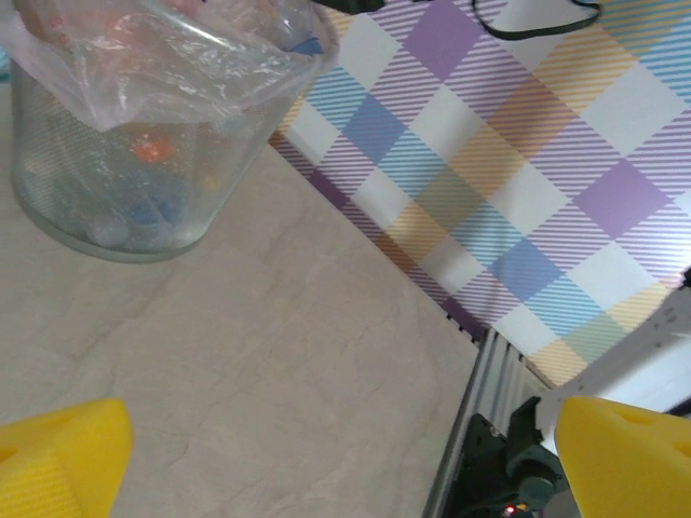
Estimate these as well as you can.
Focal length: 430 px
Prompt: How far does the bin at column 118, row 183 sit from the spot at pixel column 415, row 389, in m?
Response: The distance is about 0.433 m.

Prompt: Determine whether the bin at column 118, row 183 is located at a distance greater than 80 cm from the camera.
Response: no

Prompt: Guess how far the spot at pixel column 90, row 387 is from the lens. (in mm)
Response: Roughly 360 mm from the viewpoint.

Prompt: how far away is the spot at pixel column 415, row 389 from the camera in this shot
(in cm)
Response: Roughly 57.2 cm from the viewpoint.

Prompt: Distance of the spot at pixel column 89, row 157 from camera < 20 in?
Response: yes

